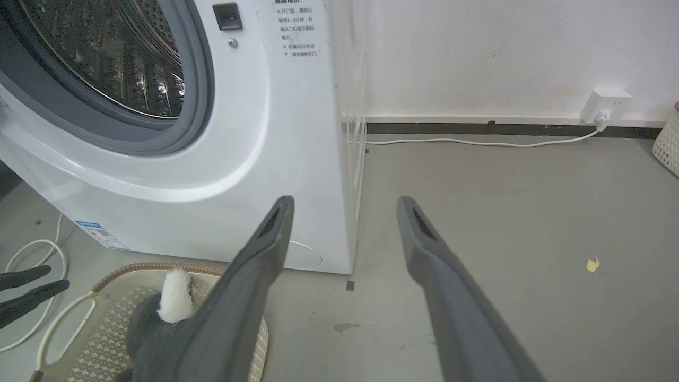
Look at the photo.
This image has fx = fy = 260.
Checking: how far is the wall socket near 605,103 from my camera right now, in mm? 690 millimeters
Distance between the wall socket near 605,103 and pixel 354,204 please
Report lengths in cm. 78.6 centimeters
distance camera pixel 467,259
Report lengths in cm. 55.8 centimeters
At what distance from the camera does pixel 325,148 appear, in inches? 11.7 inches
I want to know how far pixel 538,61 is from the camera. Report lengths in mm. 671 millimeters
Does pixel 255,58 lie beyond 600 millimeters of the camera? no
